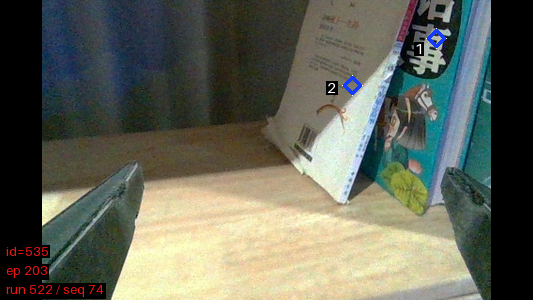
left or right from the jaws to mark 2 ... right
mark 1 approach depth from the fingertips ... 18.5 cm
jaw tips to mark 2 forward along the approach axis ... 21.2 cm
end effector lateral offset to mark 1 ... right by 12.4 cm
